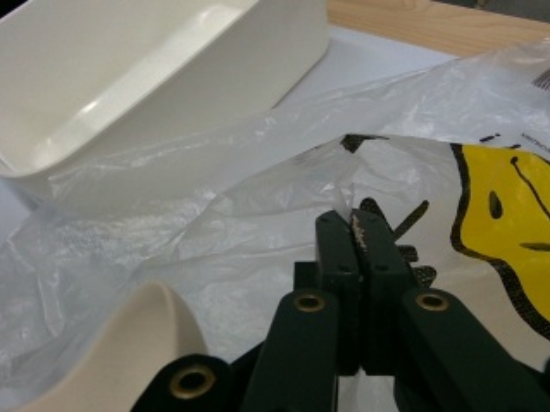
From where the camera stands, is the spot at pixel (483,137) or the spot at pixel (38,37) closer? -> The spot at pixel (483,137)
How far off is the spot at pixel (457,328) from whoever took this picture? Report lengths in cm. Round it. Spell it out. -> Six centimetres
Is the separation between the spot at pixel (340,287) and the camera under 20 centimetres? True or false? -> True
What distance separates the spot at pixel (483,137) from the spot at pixel (161,104)? Report lengths in cm. Round it. Spell it out. -> Twenty-one centimetres
Could you estimate how far the spot at pixel (161,104) is from the camera? Report lengths in cm. Round it. Spell it out. -> Twenty-three centimetres
Give the 3D distance separating the spot at pixel (38,37) and the spot at pixel (340,287). Report lengths in cm. Round it. Spell it out. -> Thirty-eight centimetres
distance from camera to the spot at pixel (387,366)? Report lengths in cm. Round it. Spell it out. -> Seven centimetres
How far is the spot at pixel (211,71) from me, looking through this camera? Report lengths in cm. Round it. Spell it out. -> Twenty-four centimetres
